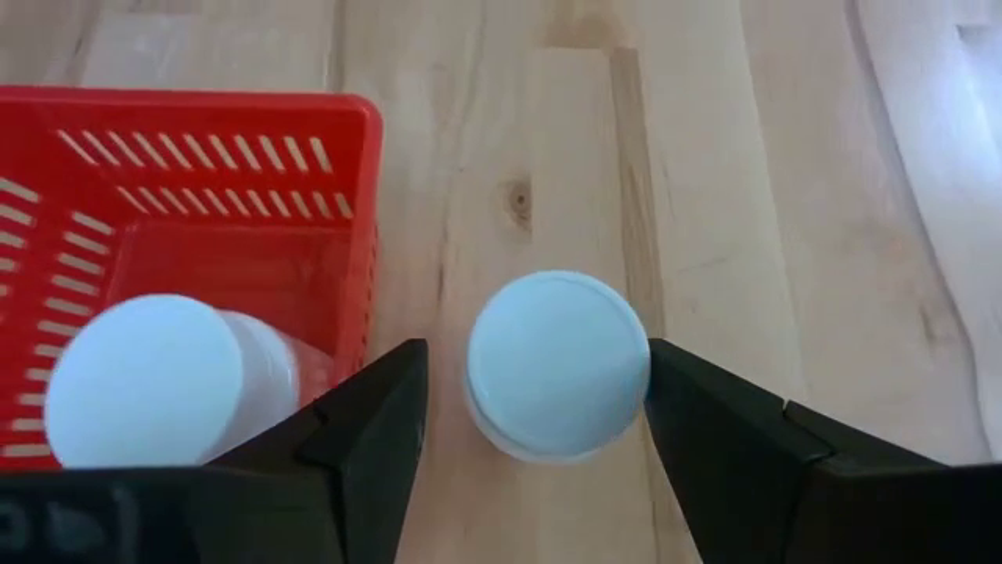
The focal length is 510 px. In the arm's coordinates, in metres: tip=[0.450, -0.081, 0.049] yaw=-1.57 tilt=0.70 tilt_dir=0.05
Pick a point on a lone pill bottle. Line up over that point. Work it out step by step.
Lone pill bottle: at (556, 365)
Going straight down, the gripper lands at: (547, 364)
Error right in the picture: about 0.001 m
Error up in the picture: about -0.002 m
Picture right, in the arm's axes = (cos(yaw), sin(yaw)) = (cos(-1.57), sin(-1.57)) = (0.001, -1.000)
Picture up, in the arm's axes = (-sin(yaw), cos(yaw)) = (1.000, 0.001)
Move = error right * picture right + error up * picture up = 0.001 * (0.001, -1.000) + (-0.002) * (1.000, 0.001) = (-0.002, -0.001) m
Target = tip + move = (0.450, -0.081) + (-0.002, -0.001) = (0.448, -0.082) m
Distance to move = sqrt((-0.002)^2 + (-0.001)^2) = 0.002 m
Lined up before moving (within 0.02 m)? 0.002 < 0.02, so yes
